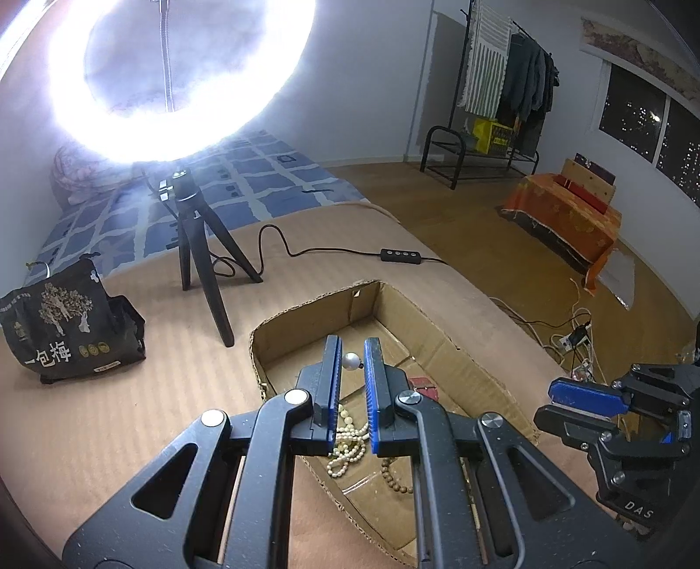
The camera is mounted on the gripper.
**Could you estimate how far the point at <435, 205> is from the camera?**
Approx. 1424 mm.

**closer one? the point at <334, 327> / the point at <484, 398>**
The point at <484, 398>.

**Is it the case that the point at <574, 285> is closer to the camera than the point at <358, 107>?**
Yes.

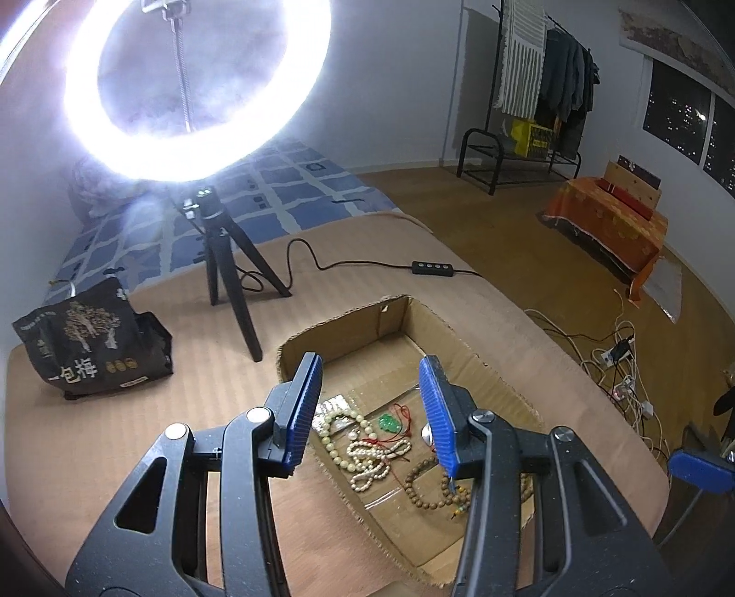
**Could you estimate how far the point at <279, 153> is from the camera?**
Approx. 1030 mm.

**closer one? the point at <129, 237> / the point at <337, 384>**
The point at <337, 384>.

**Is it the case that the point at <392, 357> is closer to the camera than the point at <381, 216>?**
Yes.

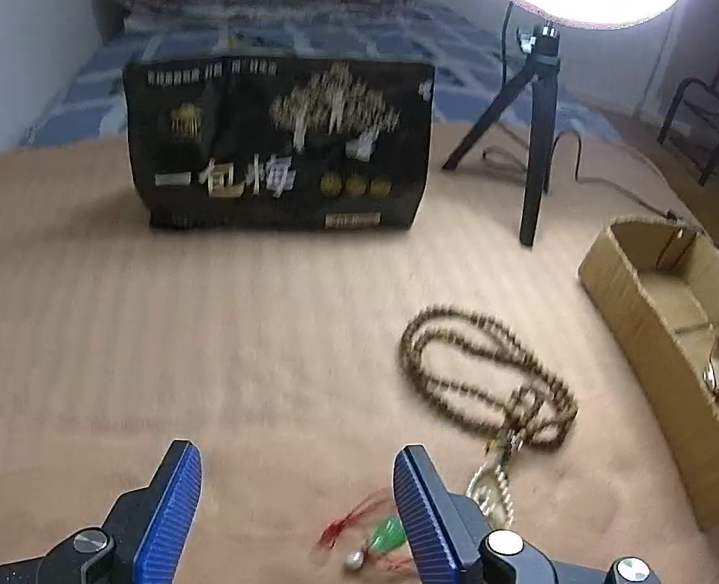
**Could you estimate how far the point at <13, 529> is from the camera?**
Approx. 181 mm.

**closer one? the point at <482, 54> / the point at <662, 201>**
The point at <662, 201>.

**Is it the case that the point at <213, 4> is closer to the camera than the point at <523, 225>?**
No.

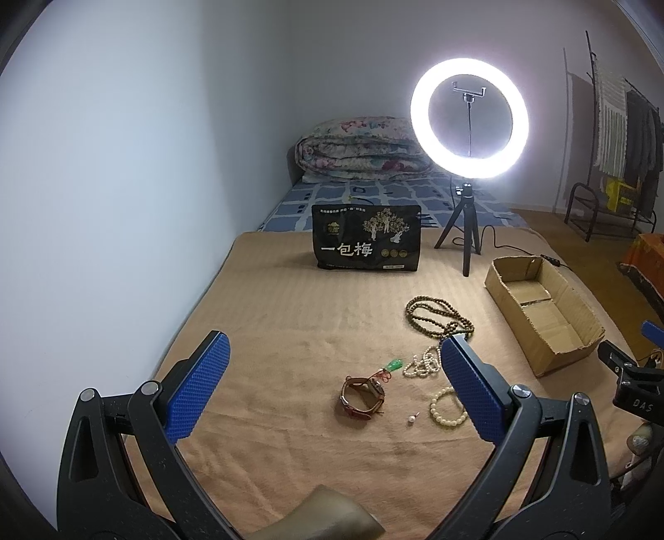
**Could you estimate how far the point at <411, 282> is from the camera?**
Approx. 524 mm.

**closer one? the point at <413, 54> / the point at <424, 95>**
The point at <424, 95>.

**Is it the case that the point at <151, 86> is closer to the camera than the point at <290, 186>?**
Yes.

